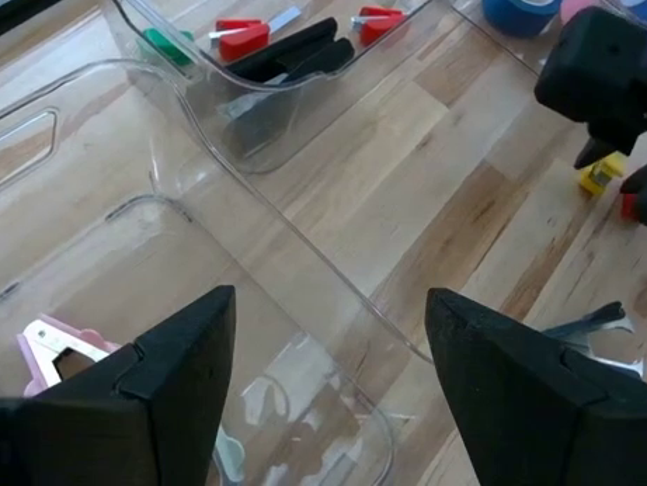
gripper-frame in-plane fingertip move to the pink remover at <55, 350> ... left: 13.9 cm, down: 8.6 cm
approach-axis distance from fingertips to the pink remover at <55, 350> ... 11.3 cm
